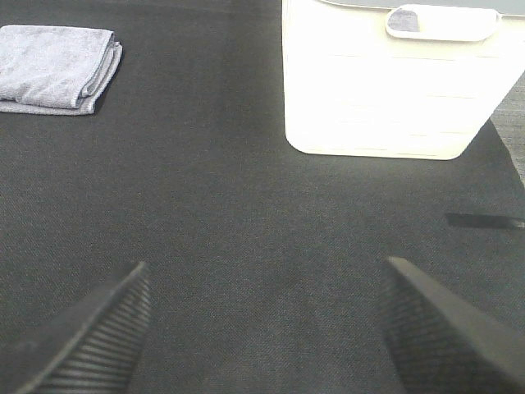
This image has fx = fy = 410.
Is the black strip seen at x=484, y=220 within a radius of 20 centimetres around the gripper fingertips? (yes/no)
no
